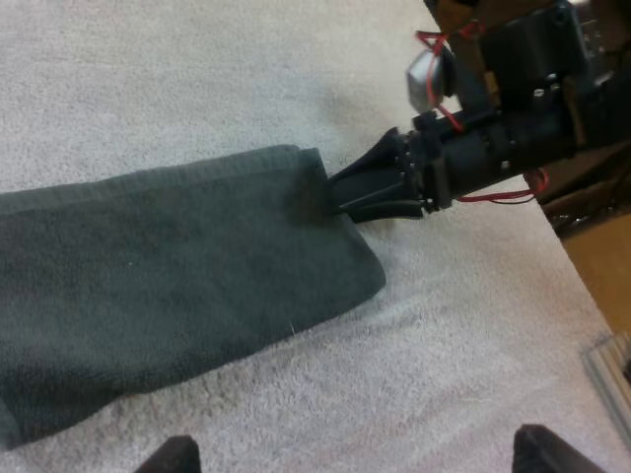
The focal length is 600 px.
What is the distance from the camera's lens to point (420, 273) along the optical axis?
1.530 ft

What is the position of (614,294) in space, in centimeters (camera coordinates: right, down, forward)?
(87.1, 14.3, 184.6)

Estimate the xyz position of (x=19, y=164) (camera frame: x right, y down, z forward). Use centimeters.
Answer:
(-16.2, -4.4, 31.7)

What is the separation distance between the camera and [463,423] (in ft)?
1.396

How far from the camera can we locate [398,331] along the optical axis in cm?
42.7

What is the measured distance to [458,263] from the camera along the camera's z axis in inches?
19.69

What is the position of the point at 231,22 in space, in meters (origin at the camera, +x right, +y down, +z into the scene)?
(-0.076, -0.176, 0.472)

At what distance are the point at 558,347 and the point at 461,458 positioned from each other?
0.173 metres

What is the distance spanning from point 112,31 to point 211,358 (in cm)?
22.7

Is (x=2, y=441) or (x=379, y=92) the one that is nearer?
(x=2, y=441)

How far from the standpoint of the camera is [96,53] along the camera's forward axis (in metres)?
0.380

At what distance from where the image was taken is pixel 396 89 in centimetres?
55.7

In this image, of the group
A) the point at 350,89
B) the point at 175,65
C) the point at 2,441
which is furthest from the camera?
the point at 350,89

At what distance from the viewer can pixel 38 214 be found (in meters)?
0.306

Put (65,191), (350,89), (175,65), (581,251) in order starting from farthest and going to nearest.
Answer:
(581,251), (350,89), (175,65), (65,191)

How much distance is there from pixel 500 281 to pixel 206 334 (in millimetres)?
288

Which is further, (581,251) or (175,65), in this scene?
(581,251)

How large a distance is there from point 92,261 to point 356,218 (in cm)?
18.8

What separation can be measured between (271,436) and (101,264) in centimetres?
13.1

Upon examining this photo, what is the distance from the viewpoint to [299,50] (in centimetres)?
50.2

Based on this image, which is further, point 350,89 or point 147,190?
point 350,89

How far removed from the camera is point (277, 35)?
496mm

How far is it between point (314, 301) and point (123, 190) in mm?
136
